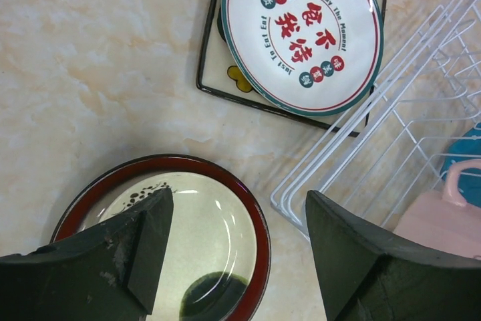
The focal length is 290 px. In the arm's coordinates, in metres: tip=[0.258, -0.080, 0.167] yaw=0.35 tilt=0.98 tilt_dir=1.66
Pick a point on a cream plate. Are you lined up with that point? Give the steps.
Cream plate: pixel (208, 270)
Spot straight below the gripper: (187, 189)
Error right in the image ≈ 0.023 m
Error up in the image ≈ -0.080 m
Image right, in the arm's axes = (cos(yaw), sin(yaw)) = (cos(0.35), sin(0.35)) = (0.939, 0.343)
Image up, in the arm's axes = (-sin(yaw), cos(yaw)) = (-0.343, 0.939)
Move = error right × image right + error up × image up = 0.023 × (0.939, 0.343) + (-0.080) × (-0.343, 0.939) = (0.049, -0.067) m
Goal = tip + move = (0.258, -0.080) + (0.049, -0.067) = (0.307, -0.147) m
Distance to move = √(0.049² + (-0.067)²) = 0.083 m
Lined up (within 0.02 m)? 0.083 ≥ 0.02, so no
